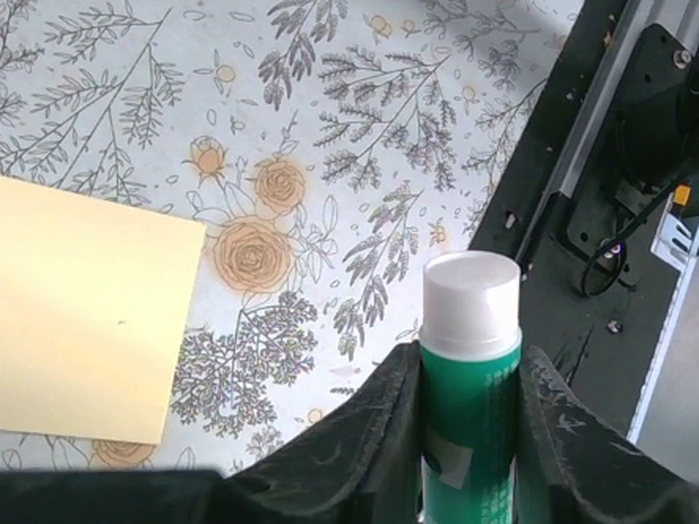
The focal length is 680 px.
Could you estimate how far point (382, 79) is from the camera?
1.346ft

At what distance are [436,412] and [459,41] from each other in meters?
0.353

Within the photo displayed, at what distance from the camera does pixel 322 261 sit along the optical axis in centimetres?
38.2

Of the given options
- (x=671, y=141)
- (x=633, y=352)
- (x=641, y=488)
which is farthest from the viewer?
(x=633, y=352)

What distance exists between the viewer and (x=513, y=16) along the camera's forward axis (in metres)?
0.450

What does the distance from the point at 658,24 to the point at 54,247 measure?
1.403 ft

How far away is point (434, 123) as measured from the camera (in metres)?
0.418

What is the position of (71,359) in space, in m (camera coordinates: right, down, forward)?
(-0.124, 0.044, 0.336)

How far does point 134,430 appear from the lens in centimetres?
33.9

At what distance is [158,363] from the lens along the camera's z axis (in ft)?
1.135

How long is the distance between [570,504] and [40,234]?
0.321 m

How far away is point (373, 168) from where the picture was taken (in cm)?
40.0

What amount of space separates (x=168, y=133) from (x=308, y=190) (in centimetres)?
7.5

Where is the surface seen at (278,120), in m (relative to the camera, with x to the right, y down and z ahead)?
(-0.037, -0.077, 0.386)

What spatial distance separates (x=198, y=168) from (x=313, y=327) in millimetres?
101

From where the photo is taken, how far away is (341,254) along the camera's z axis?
0.386 m

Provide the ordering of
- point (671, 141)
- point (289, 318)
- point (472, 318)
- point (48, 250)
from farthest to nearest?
point (671, 141)
point (289, 318)
point (48, 250)
point (472, 318)

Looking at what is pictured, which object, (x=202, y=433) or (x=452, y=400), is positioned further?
(x=202, y=433)

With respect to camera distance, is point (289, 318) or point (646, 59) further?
point (646, 59)

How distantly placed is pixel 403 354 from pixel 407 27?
1.083ft

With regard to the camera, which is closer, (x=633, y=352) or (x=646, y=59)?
(x=633, y=352)

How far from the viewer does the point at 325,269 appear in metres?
0.382

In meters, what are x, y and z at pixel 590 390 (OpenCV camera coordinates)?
(0.158, 0.084, 0.423)
